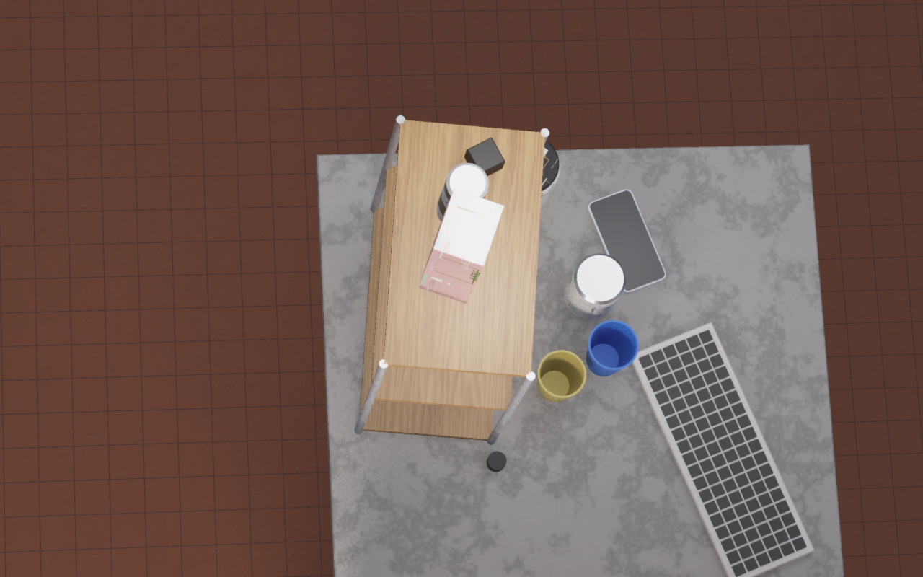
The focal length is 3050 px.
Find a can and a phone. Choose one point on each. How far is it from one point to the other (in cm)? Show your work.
Can: at (594, 286), depth ≈ 425.6 cm
Phone: at (627, 239), depth ≈ 438.4 cm
Offset in the image plane ≈ 8.7 cm
Depth offset = 438.4 - 425.6 = 12.8 cm
Distance = √(offset in the image plane² + depth offset²) = √(8.7² + 12.8²) = 15.5 cm
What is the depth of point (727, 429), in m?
4.324
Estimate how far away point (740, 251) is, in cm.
440.6
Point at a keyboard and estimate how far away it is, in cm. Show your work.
Position in the image: (721, 454)
Edges: (669, 339), (772, 568)
Span in the image = √((772 - 669)² + (568 - 339)²) = 251 px
Actual span ≈ 35.6 cm
Depth = focal length · actual span / span in the image = 3050 · 35.6 / 251 = 432.6 cm
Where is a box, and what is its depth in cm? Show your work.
Position in the image: (461, 246)
Edges: (436, 237), (487, 255)
Span in the image = √((487 - 436)² + (255 - 237)²) = 54 px
Actual span ≈ 6.6 cm
Depth = focal length · actual span / span in the image = 3050 · 6.6 / 54 = 372.8 cm
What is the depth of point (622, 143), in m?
5.360
